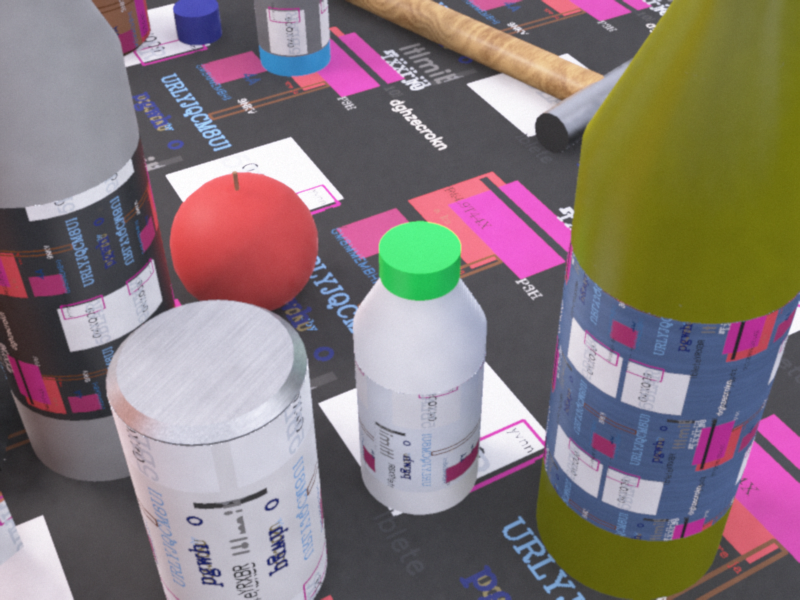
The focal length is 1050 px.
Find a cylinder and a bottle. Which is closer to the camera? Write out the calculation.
Cylinder: at (197, 21), depth ≈ 74.1 cm
Bottle: at (419, 373), depth ≈ 38.8 cm
Compare the depths: 38.8 < 74.1
Answer: bottle
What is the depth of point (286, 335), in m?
0.35
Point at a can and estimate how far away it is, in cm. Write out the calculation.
Position in the image: (222, 451)
Edge pixels: (127, 463), (315, 444)
Size in pixels = √((315 − 127)² + (463 − 444)²) = 189 px
Physical size ≈ 6.3 cm
Depth = focal length × physical size ÷ size in pixels = 1050 × 6.3 ÷ 189 = 35.0 cm
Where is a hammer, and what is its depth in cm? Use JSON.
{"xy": [511, 63], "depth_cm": 69.6}
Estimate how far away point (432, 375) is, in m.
0.39
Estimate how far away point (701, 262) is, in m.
0.30
